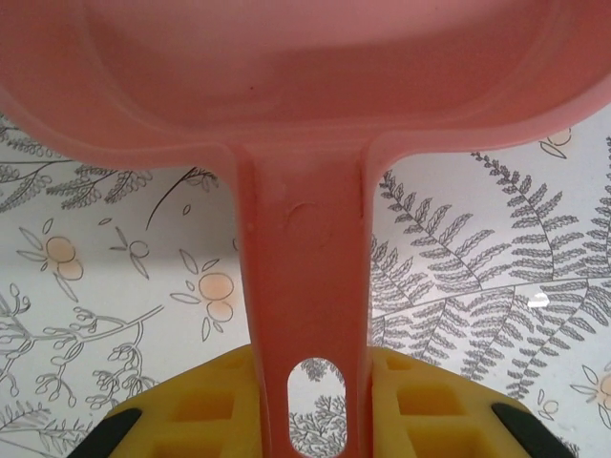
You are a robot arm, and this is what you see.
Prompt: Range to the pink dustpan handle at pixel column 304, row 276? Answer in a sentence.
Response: The camera sees the pink dustpan handle at pixel column 304, row 276 at a depth of 0.070 m.

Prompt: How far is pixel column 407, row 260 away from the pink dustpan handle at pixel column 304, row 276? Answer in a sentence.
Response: The pink dustpan handle at pixel column 304, row 276 lies at a distance from pixel column 407, row 260 of about 0.070 m.

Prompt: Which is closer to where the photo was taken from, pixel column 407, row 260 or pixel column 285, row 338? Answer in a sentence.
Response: Comparing how far pixel column 407, row 260 and pixel column 285, row 338 are from the camera, the nearer is pixel column 285, row 338.

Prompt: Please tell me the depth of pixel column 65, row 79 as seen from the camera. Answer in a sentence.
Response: Relative to the camera, pixel column 65, row 79 sits at a depth of 0.088 m.

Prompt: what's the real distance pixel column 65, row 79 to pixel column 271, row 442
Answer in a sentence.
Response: The actual distance between pixel column 65, row 79 and pixel column 271, row 442 is close to 0.095 m.

